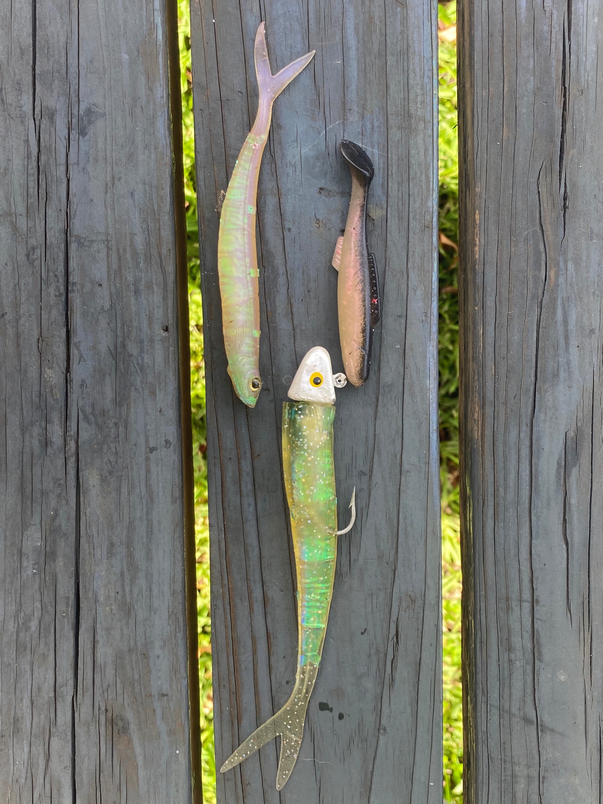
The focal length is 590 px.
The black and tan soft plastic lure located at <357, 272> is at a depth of 0.342 metres.
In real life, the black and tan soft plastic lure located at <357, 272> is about 0.140 metres long.
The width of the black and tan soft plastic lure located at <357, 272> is 0.022 metres.
